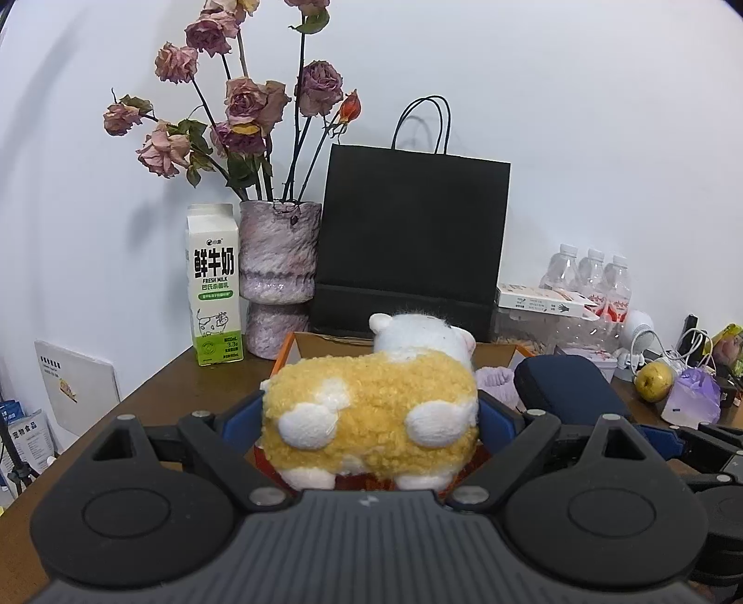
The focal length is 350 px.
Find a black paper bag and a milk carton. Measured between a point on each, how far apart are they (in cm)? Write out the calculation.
Black paper bag: pixel (411, 229), depth ≈ 45.7 cm
Milk carton: pixel (212, 238), depth ≈ 43.2 cm
Offset in the image plane ≈ 27.0 cm
Depth offset = 45.7 - 43.2 = 2.5 cm
Distance = sqrt(offset in the image plane^2 + depth offset^2) = sqrt(27.0^2 + 2.5^2) = 27.1 cm
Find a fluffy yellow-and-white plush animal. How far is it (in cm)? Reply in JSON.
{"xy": [395, 411], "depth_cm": 12.0}
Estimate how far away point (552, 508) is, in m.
0.051
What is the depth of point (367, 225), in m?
0.461
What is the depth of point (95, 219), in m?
0.600
